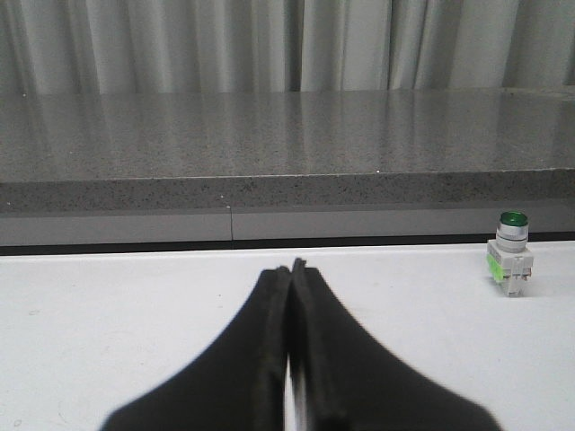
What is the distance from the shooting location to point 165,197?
51.6 centimetres

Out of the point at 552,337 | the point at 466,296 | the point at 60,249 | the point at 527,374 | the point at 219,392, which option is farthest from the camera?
the point at 60,249

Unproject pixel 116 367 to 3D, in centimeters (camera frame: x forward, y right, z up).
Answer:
(36.5, -14.1, -14.1)

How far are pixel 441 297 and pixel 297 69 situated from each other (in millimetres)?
809

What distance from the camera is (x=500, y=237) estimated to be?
430 mm

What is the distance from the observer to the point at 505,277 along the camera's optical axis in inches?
17.09

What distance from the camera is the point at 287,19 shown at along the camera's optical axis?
41.56 inches

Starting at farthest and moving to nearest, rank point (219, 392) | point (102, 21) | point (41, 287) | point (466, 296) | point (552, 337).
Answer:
point (102, 21) > point (41, 287) > point (466, 296) > point (552, 337) > point (219, 392)

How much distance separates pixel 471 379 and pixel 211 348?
330mm

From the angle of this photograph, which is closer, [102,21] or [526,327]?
[526,327]

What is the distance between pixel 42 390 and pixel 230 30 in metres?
0.905

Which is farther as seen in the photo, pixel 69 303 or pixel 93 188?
pixel 93 188

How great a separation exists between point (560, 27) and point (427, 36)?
35.2 cm

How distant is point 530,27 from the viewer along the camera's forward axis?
44.80 inches

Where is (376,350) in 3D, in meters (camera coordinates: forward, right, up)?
(0.077, 0.015, -0.027)

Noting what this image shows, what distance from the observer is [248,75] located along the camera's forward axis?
1.133m

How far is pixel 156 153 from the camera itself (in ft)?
1.998

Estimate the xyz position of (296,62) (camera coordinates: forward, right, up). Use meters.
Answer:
(1.114, 0.019, 0.336)

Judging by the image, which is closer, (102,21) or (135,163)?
(135,163)

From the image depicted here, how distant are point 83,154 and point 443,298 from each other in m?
0.492

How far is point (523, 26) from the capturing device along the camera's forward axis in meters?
1.124

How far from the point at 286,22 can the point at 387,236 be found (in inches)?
27.28

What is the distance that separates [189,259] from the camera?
0.526 metres
